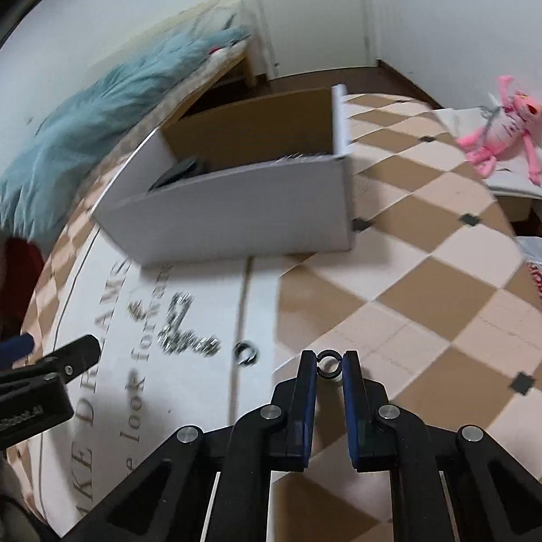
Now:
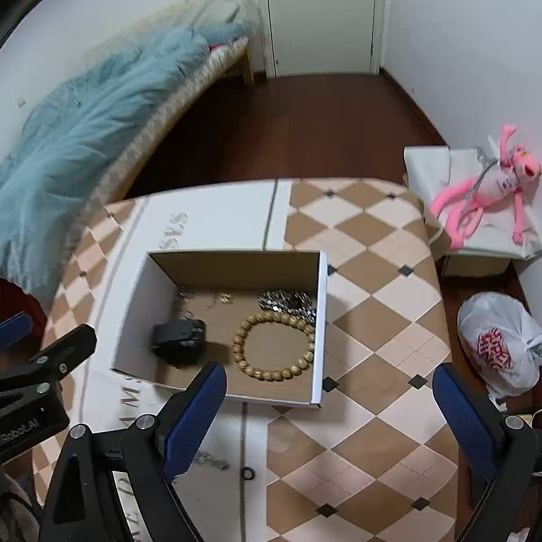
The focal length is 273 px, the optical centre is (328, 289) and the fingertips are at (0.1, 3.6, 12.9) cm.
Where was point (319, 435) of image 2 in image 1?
[355, 283]
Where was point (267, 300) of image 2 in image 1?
[277, 159]
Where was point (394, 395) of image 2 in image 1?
[446, 231]
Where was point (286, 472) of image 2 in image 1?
[305, 343]
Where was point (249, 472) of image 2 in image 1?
[249, 352]
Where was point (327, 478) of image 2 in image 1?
[371, 348]
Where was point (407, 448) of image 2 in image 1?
[482, 294]
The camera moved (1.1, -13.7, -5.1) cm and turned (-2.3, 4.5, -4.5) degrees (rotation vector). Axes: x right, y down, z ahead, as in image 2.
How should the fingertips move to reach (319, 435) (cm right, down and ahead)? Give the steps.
Same point in image 1: (355, 283)
Lens distortion: too large to triangulate
Depth ≈ 21.4 cm
Right of the camera ≈ -0.8 cm
Down from the camera ≈ 12.8 cm
Offset = (right, down, depth) − fingertips = (-0.8, 12.8, 21.4) − (0.1, 3.6, 12.9) = (-0.9, 9.2, 8.5) cm
Between the fingers? no
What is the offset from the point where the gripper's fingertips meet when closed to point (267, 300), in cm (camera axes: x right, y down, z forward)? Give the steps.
Same point in image 1: (277, 159)
Lens distortion: significant, but it mostly cancels in the depth
Without the rotation = (277, 159) rotated by (2.3, -4.5, 4.5) degrees = (264, 138)
Disparity in y = 138 − 300 = -162 px
Pixels from centre = 138 − 289 = -151 px
Depth = (focal length × move down − pixels from centre × move ahead) / disparity = (273 × (-13.7) − (-151) × (-5.1)) / (-162) = (-3740.1 − 770.1) / (-162) = -4510.2 / (-162) = 27.8 cm
Right of the camera ≈ -6.4 cm
Down from the camera ≈ 1.1 cm
Offset = (right, down, depth) − fingertips = (-6.4, 1.1, 27.8) − (0.1, 3.6, 12.9) = (-6.5, -2.5, 14.9) cm
Between the fingers? no
